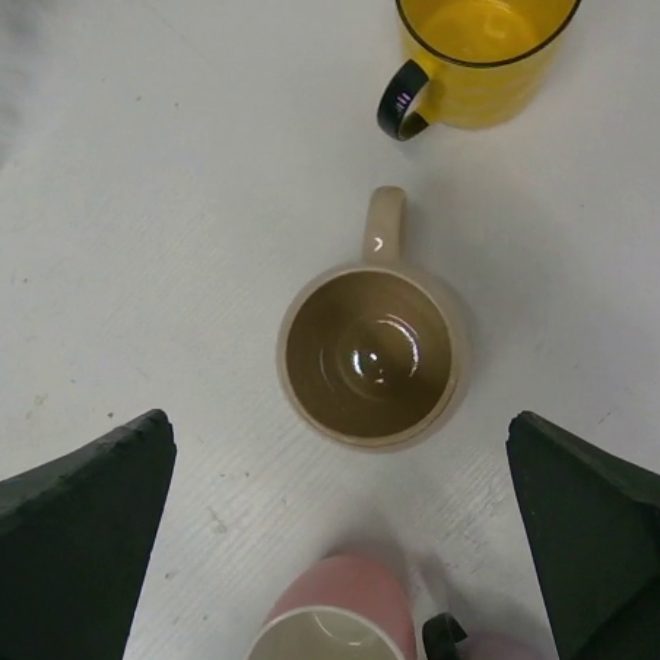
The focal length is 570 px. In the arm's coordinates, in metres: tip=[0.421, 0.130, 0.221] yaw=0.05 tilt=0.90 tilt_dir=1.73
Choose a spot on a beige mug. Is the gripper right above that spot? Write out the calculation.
Beige mug: pixel (375, 357)
Going straight down, the gripper lands at: (390, 385)
Offset right in the image ≈ -0.009 m
Offset up in the image ≈ 0.017 m
Image right, in the arm's axes = (cos(yaw), sin(yaw)) = (cos(0.05), sin(0.05)) = (0.999, 0.050)
Image up, in the arm's axes = (-sin(yaw), cos(yaw)) = (-0.050, 0.999)
Move = offset right × image right + offset up × image up = -0.009 × (0.999, 0.050) + 0.017 × (-0.050, 0.999) = (-0.010, 0.017) m
New position = tip + move = (0.421, 0.130) + (-0.010, 0.017) = (0.411, 0.147) m
Distance to move = √((-0.010)² + 0.017²) = 0.01972 m
Lined up (within 0.02 m)? 0.01972 < 0.02, so yes
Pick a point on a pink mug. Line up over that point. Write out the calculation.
Pink mug: pixel (321, 643)
Going straight down, the gripper lands at: (390, 385)
Offset right in the image ≈ -0.041 m
Offset up in the image ≈ -0.157 m
Image right, in the arm's axes = (cos(yaw), sin(yaw)) = (cos(0.05), sin(0.05)) = (0.999, 0.050)
Image up, in the arm's axes = (-sin(yaw), cos(yaw)) = (-0.050, 0.999)
Move = offset right × image right + offset up × image up = -0.041 × (0.999, 0.050) + (-0.157) × (-0.050, 0.999) = (-0.033, -0.159) m
New position = tip + move = (0.421, 0.130) + (-0.033, -0.159) = (0.388, -0.029) m
Distance to move = √((-0.033)² + (-0.159)²) = 0.162 m
Already lined up (within 0.02 m)? 0.162 ≥ 0.02, so no
